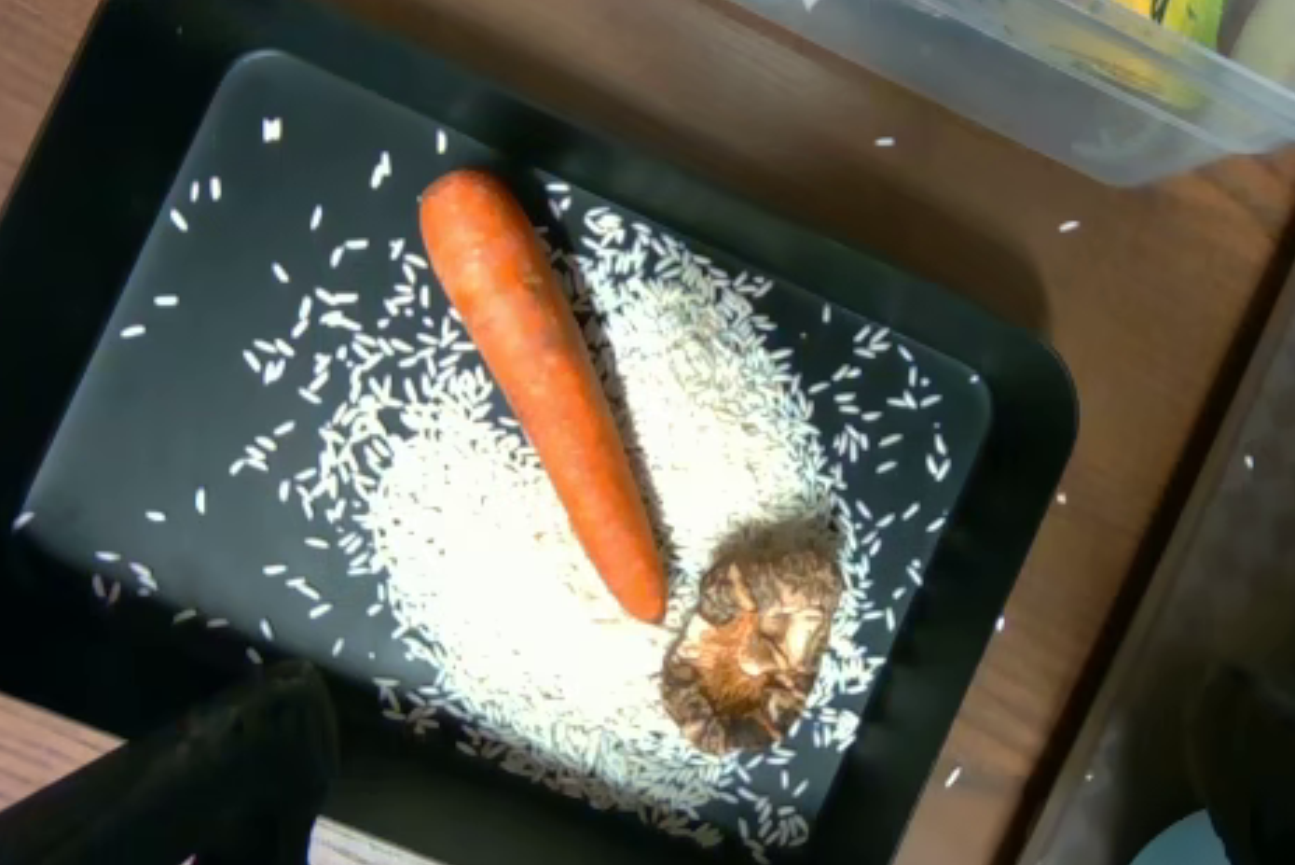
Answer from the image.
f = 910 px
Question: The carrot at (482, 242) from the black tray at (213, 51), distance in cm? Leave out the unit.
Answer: 10.0

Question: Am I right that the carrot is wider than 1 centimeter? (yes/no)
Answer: yes

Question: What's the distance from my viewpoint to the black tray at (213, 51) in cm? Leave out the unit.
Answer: 25.4

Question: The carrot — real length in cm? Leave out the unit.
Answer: 13.3

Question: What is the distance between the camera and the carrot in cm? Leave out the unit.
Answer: 24.0

